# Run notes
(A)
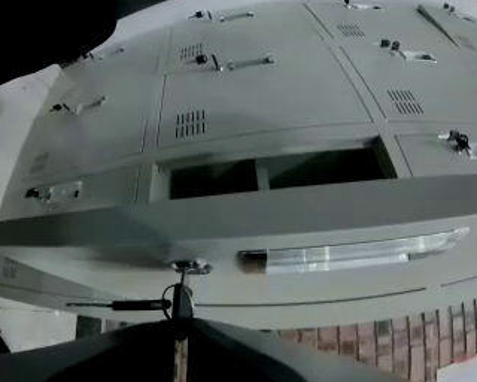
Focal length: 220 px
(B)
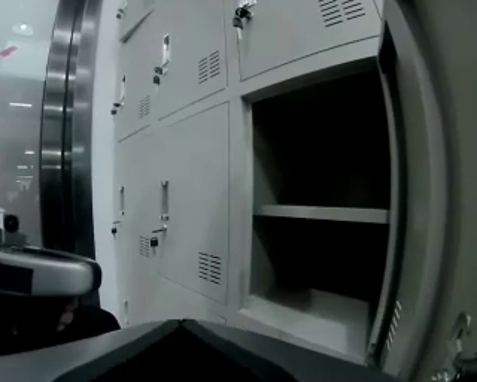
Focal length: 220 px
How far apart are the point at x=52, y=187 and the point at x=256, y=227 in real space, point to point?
77.4 cm
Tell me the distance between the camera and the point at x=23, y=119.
61.7 cm
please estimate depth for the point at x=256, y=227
46.0 cm
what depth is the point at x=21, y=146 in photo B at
60.9 cm
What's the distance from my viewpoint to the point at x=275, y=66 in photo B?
38.7 cm
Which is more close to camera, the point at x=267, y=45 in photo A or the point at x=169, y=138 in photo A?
the point at x=169, y=138 in photo A
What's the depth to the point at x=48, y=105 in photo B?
68.4 cm
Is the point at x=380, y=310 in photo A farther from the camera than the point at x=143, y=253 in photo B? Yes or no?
no
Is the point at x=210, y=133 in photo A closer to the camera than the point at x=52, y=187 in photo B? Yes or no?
yes
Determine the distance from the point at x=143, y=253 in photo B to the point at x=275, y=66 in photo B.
60.0 cm
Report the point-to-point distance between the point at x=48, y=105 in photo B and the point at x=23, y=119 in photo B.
11.9 cm
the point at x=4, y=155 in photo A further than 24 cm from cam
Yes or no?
yes
